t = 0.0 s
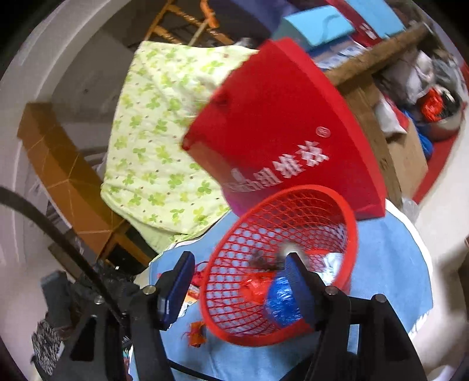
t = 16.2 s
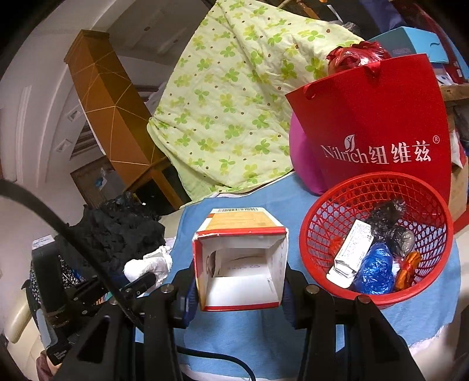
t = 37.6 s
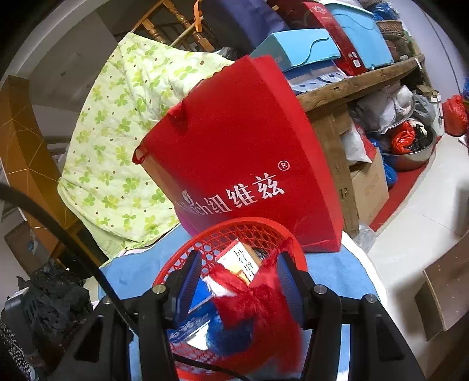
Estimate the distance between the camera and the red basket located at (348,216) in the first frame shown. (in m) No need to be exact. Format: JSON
{"estimate_m": 0.16}
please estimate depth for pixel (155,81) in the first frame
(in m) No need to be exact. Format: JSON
{"estimate_m": 0.83}
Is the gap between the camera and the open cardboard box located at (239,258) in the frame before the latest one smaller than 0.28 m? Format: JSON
{"estimate": true}
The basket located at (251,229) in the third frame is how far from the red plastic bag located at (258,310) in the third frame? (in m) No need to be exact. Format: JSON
{"estimate_m": 0.13}
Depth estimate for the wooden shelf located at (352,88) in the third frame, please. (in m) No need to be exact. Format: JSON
{"estimate_m": 0.35}
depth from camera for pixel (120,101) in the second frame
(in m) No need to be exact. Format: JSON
{"estimate_m": 1.00}
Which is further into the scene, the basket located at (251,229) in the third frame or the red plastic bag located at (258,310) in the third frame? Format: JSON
{"estimate": "basket"}
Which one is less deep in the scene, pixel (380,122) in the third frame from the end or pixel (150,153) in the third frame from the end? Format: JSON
{"estimate": "pixel (380,122) in the third frame from the end"}
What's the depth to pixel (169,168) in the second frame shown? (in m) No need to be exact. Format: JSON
{"estimate_m": 1.30}
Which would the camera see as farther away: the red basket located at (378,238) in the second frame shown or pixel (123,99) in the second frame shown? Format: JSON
{"estimate": "pixel (123,99) in the second frame shown"}
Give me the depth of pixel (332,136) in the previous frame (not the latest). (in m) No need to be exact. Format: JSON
{"estimate_m": 0.30}
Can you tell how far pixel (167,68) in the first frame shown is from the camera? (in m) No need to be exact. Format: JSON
{"estimate_m": 0.77}
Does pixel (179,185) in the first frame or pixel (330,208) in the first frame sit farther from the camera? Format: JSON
{"estimate": "pixel (179,185) in the first frame"}
